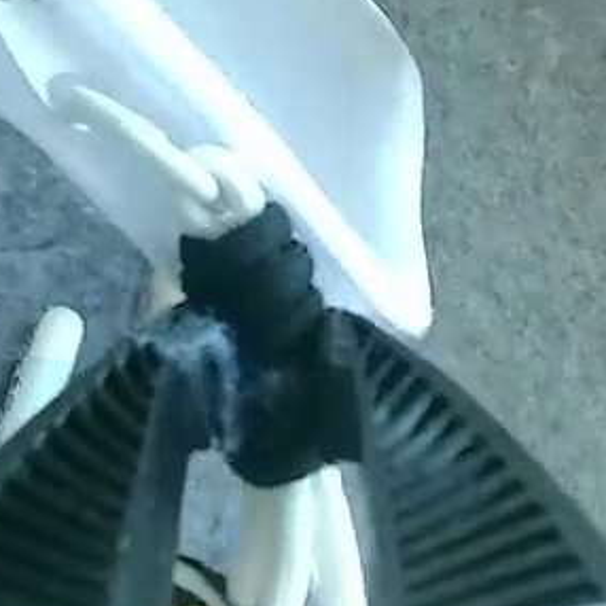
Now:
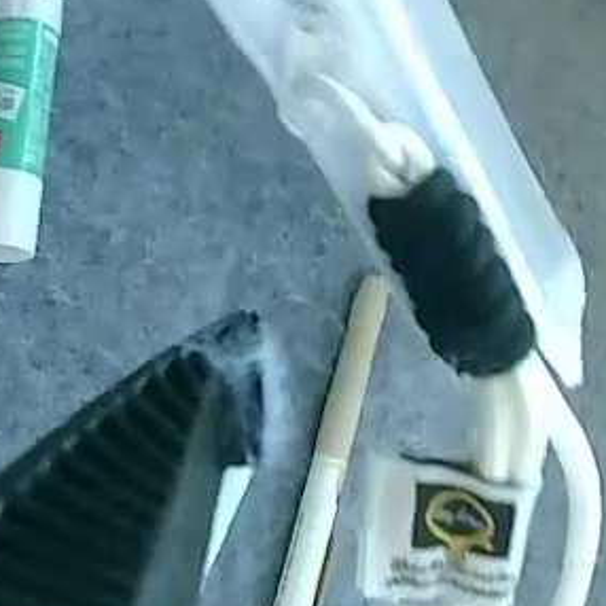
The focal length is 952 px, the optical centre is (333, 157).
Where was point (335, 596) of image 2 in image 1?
hidden
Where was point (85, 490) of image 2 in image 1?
on the gripper
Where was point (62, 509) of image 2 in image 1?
on the gripper
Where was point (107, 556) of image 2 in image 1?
on the gripper
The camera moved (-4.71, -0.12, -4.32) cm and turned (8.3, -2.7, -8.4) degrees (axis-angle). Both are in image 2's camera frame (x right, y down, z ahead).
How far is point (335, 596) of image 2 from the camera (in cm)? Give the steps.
Match in image 1: hidden, so can't triangulate
Depth by eye ≈ 28.2 cm
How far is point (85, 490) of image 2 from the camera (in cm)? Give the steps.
Match in image 1: it moves with the camera, so can't triangulate
Depth by eye ≈ 9.4 cm
